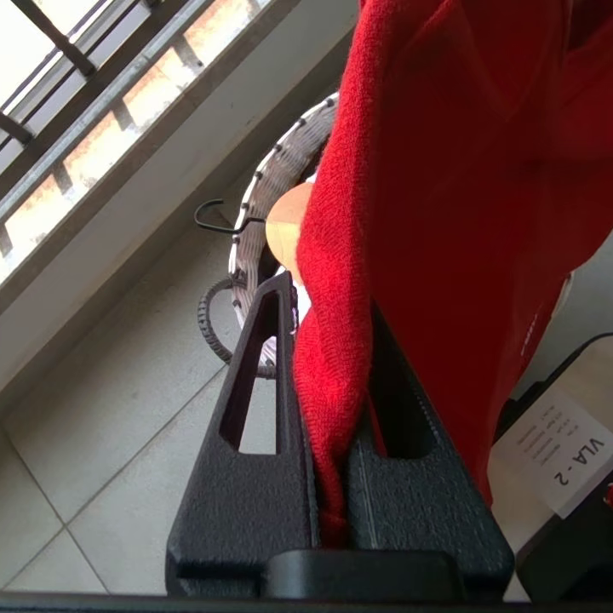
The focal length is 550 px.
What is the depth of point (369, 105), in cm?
8.2
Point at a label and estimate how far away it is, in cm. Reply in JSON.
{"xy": [557, 448], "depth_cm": 58.2}
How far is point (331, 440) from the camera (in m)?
0.080
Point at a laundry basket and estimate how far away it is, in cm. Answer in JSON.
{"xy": [289, 164], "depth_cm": 66.4}
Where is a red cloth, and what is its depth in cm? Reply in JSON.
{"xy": [425, 235], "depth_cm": 12.4}
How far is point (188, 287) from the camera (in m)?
1.027
